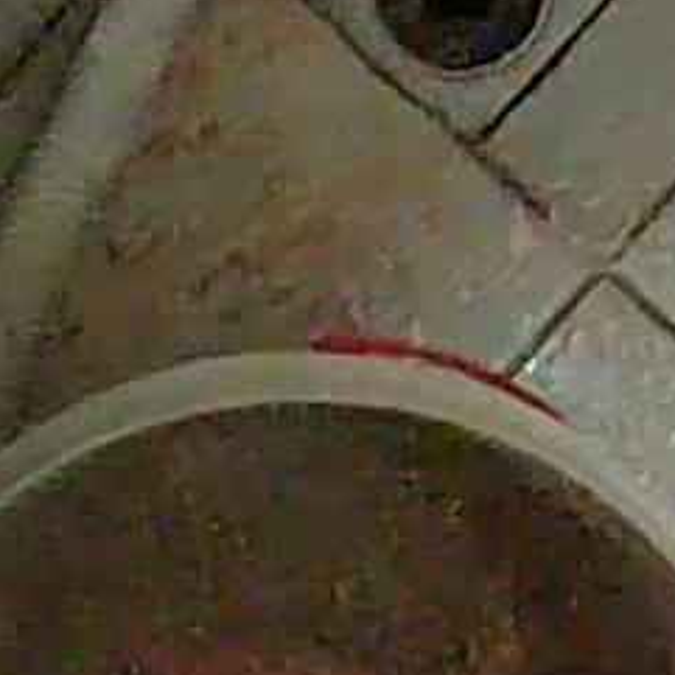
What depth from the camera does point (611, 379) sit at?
693mm

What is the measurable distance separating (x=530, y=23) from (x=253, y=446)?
0.35 m

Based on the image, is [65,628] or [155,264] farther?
[155,264]

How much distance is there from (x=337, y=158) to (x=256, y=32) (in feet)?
0.21

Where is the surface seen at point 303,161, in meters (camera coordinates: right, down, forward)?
(-0.014, -0.075, 0.670)

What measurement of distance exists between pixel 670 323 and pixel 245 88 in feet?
0.70

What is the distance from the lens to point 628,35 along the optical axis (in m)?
0.69

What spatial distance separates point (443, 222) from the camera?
68.9 centimetres

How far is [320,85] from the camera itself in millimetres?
671

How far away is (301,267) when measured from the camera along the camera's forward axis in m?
0.67

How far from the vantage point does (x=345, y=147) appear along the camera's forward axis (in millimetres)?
676

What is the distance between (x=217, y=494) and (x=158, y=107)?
294 millimetres

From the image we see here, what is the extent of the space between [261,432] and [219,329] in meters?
0.26

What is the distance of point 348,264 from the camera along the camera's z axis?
2.216 ft

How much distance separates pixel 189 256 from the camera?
2.154 ft

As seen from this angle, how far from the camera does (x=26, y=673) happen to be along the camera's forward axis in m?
0.36

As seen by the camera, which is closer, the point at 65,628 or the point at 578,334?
the point at 65,628

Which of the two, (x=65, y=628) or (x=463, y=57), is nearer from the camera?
(x=65, y=628)

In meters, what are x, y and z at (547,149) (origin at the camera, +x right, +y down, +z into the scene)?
(0.093, -0.083, 0.697)

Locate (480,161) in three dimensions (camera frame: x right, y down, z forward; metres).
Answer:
(0.063, -0.078, 0.696)

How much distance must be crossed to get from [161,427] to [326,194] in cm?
29.2
